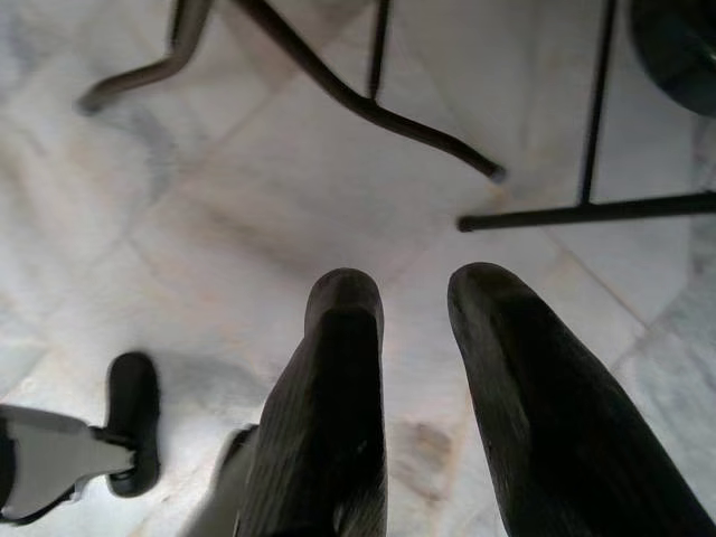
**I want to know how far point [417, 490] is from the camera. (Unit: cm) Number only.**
63.6

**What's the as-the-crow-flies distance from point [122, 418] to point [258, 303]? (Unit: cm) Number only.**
23.2

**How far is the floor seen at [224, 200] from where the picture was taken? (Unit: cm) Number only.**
66.5

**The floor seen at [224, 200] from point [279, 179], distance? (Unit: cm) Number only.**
8.7

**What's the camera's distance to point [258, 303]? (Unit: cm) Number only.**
65.2

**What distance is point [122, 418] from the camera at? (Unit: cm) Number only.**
59.5

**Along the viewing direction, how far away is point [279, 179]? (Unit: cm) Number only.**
66.6

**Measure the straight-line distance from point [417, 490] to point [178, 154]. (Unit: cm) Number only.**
60.0

